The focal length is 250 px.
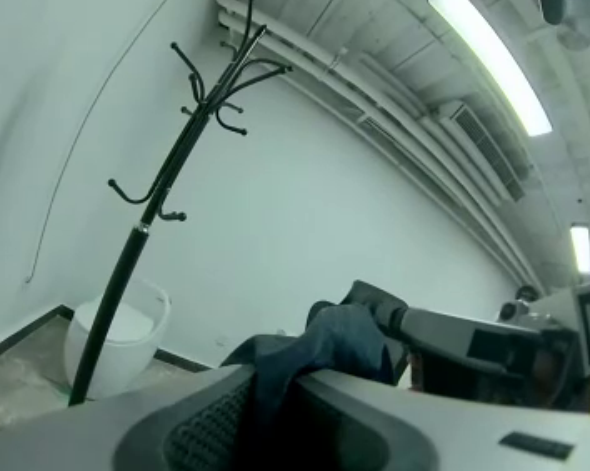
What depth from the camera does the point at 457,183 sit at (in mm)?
2390

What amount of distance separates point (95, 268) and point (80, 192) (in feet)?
2.10

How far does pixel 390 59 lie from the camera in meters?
1.75

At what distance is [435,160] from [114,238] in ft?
9.27

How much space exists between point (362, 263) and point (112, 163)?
219.5 cm

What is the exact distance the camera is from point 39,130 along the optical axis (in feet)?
2.02

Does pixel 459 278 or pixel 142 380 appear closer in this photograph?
pixel 142 380

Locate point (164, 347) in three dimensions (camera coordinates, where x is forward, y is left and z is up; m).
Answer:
(1.703, 1.004, -0.881)

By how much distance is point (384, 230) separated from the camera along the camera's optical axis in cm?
240.4

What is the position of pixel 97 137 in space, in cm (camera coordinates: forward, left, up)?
(106.0, 104.3, 54.1)

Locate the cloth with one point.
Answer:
(329, 342)

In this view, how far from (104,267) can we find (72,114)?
1155 mm

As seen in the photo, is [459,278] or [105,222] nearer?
[105,222]

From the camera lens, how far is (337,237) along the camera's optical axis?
7.245ft

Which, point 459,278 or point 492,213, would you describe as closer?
point 492,213

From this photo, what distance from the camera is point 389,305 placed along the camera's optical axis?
108.1 cm

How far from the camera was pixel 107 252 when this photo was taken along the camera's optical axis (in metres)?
1.52

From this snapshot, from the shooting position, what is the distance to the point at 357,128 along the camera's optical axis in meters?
2.21
